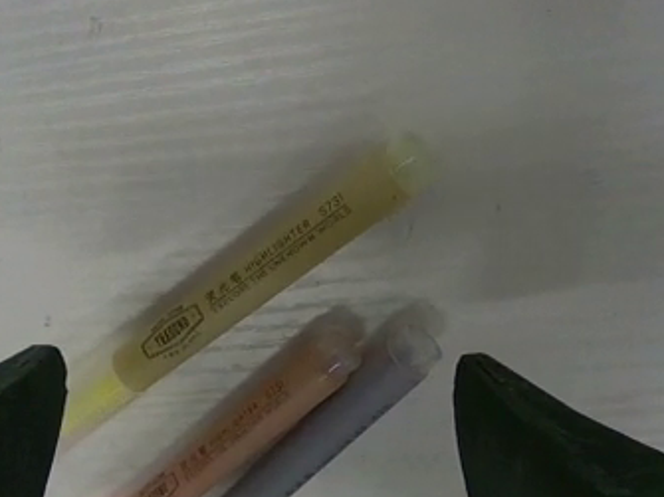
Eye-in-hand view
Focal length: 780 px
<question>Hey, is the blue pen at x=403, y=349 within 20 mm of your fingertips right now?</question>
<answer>No</answer>
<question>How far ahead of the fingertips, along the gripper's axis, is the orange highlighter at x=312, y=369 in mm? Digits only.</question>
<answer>8</answer>
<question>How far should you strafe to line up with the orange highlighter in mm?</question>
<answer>12 to the right</answer>
